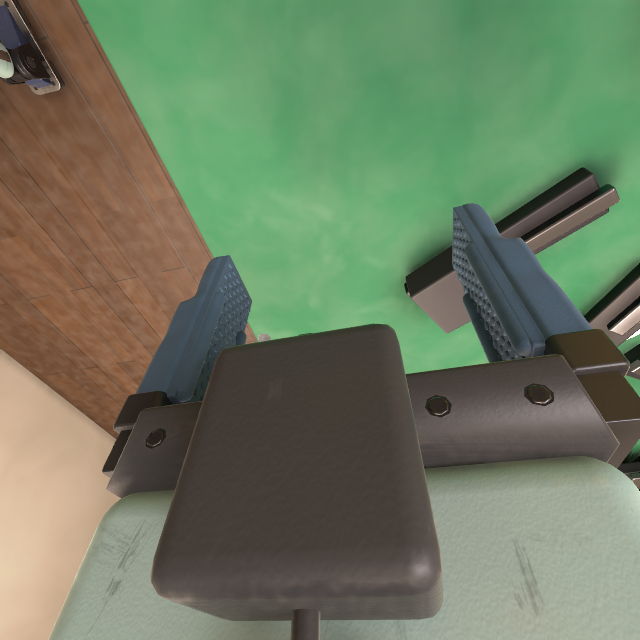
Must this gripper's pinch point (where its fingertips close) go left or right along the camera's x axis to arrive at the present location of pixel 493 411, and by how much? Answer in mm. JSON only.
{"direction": "right", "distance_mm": 22}

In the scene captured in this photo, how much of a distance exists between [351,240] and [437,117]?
8.9 centimetres

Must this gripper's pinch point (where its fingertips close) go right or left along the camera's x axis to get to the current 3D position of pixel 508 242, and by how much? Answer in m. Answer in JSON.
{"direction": "right", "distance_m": 0.051}

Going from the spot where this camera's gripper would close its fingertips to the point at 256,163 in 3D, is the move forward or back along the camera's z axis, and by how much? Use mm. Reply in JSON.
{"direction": "forward", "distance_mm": 58}

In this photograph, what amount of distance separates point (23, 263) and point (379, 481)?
148.7 cm

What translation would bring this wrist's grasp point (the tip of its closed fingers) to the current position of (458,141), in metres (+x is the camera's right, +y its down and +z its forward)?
(0.071, -0.077, 0.047)

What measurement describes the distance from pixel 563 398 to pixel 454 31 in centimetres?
18.9

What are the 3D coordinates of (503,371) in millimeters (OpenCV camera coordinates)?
(36, 10, 69)

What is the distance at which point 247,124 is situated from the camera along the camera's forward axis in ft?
0.653

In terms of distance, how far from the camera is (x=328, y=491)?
0.039 metres

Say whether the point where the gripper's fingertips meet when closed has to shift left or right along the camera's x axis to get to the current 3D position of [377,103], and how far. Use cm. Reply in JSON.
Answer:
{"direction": "right", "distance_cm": 2.2}

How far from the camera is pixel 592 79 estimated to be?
0.181 m

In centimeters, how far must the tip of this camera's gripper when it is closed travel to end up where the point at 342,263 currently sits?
10.7

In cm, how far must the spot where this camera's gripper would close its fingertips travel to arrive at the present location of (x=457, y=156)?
11.4

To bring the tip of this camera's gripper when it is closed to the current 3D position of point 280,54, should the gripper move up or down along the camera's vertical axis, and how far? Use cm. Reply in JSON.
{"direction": "up", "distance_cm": 10.8}

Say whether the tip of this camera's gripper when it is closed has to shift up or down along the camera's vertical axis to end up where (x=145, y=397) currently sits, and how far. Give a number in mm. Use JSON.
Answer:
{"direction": "down", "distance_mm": 49}

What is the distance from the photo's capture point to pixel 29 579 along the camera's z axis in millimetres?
1395

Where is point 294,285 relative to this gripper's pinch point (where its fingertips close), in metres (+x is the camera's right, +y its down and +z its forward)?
(-0.030, 0.000, 0.121)

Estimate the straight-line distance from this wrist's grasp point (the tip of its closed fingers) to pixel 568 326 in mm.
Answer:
92

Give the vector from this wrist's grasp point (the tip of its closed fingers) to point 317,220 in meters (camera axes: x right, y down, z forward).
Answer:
(-0.011, -0.041, 0.083)
